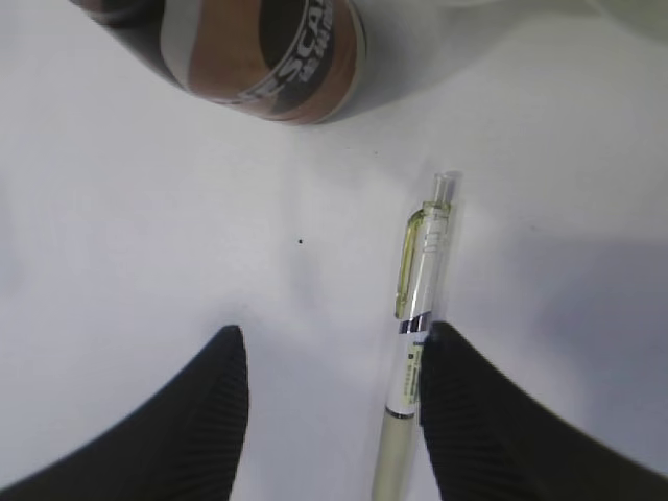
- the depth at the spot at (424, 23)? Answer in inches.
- Roughly 8 in.
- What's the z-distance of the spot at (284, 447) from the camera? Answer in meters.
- I'd estimate 0.23 m.
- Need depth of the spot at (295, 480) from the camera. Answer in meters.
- Around 0.23 m.
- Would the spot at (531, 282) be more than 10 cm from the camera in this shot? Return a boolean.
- true
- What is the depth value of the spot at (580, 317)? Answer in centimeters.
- Somewhere near 19 cm.
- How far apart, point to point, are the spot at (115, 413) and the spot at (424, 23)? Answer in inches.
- It's about 9 in.
